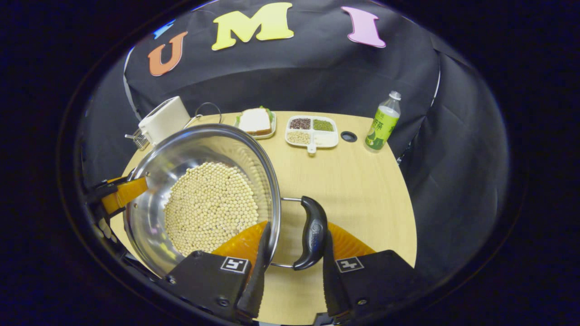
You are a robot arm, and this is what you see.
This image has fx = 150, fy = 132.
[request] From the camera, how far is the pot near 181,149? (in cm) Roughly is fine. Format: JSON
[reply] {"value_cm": 21}
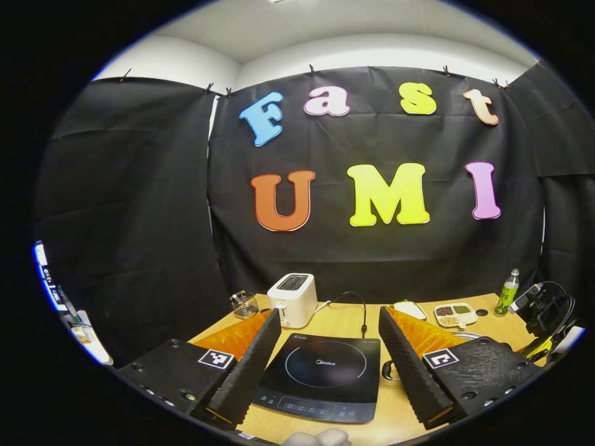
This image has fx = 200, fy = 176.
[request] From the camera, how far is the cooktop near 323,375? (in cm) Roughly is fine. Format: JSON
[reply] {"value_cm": 31}
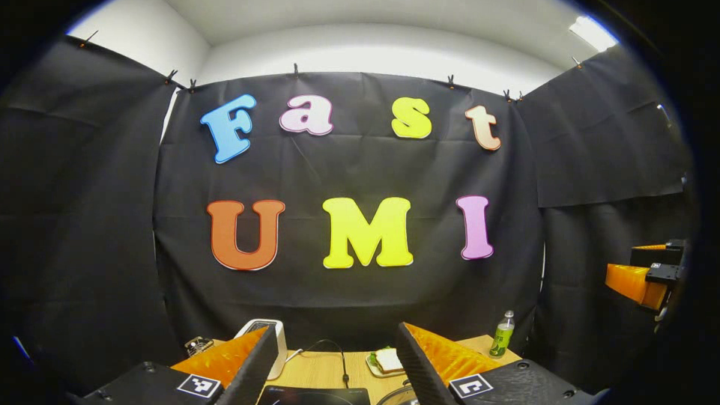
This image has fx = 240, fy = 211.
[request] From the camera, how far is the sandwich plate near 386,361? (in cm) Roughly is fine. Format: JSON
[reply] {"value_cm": 57}
